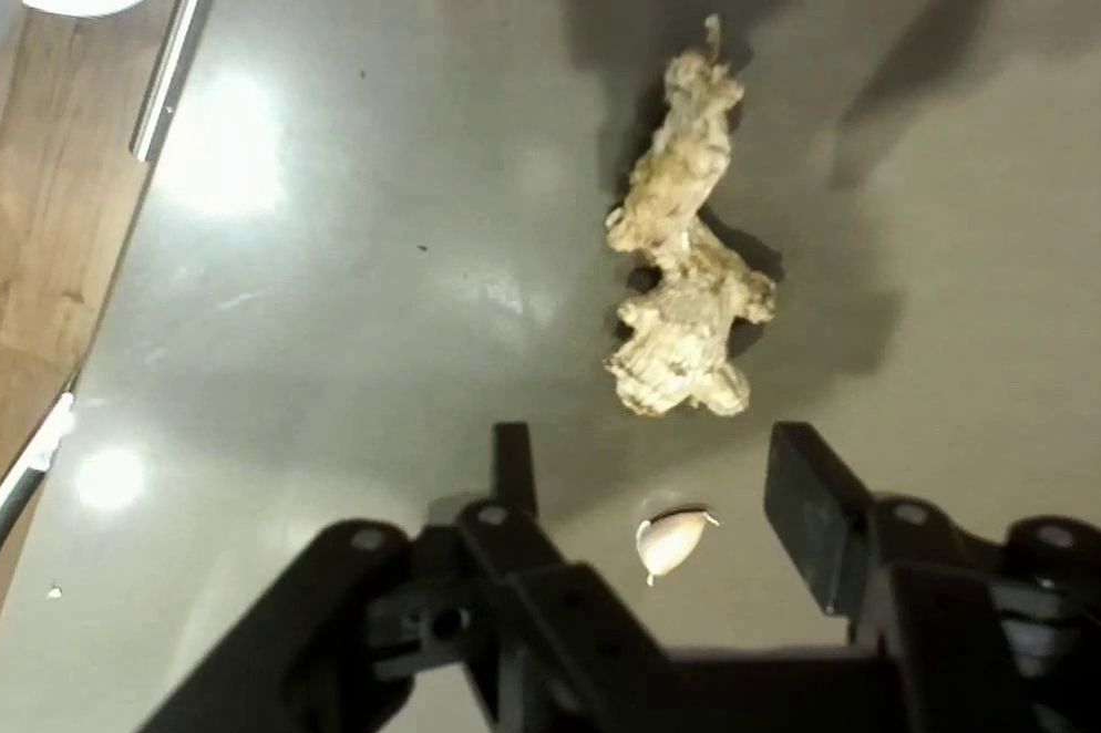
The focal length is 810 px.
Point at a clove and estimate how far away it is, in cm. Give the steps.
Pixel: (669, 541)
Edges: (641, 559), (703, 509)
Apparent size = √((703 − 641)² + (559 − 509)²) = 80 px
True size ≈ 2.9 cm
Distance from the camera = focal length × true size / apparent size = 810 × 2.9 / 80 = 29.4 cm
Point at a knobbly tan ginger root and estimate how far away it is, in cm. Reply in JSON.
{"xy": [682, 255], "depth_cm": 20.8}
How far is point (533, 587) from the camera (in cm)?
9.9
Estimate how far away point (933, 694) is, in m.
0.080
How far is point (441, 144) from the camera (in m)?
0.202
